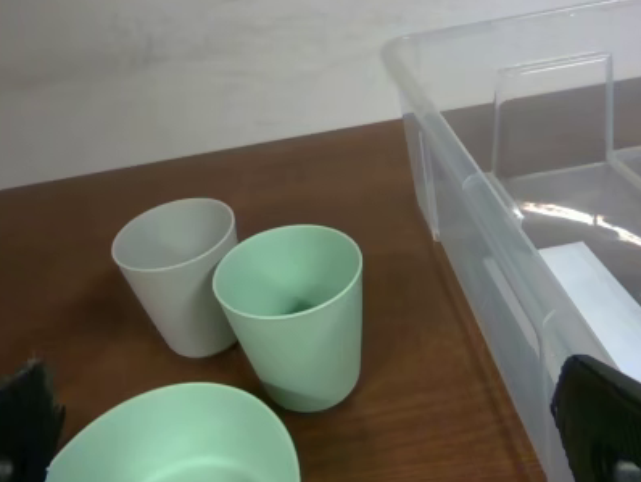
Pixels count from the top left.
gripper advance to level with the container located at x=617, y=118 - 35.5 centimetres.
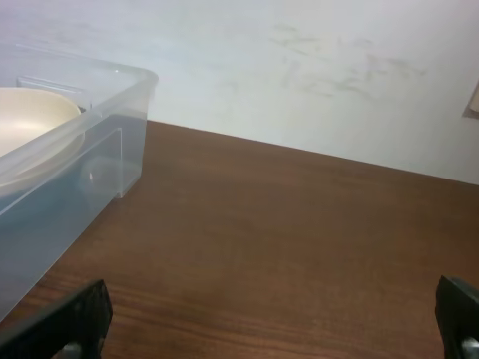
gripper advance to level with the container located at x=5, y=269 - 10.5 centimetres.
